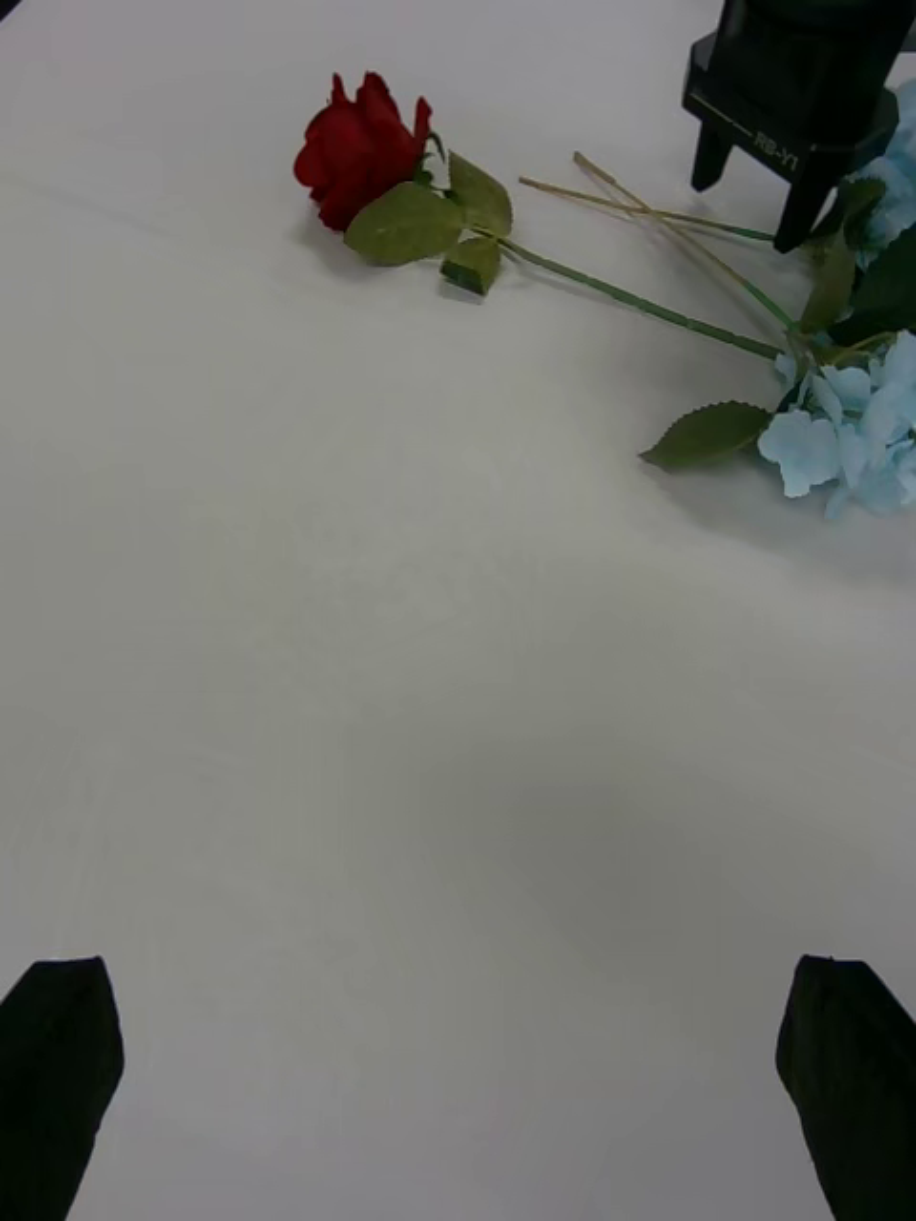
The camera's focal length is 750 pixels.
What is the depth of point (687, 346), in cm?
45.7
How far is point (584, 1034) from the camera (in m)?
0.32
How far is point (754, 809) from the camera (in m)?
0.36
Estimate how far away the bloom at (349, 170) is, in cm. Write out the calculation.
Real size ≈ 7.8 cm
Edge pixels: (323, 221), (389, 95)
Size in the image = √((389 - 323)² + (221 - 95)²) = 142 px
Distance = focal length · real size / size in the image = 750 · 7.8 / 142 = 41.2 cm
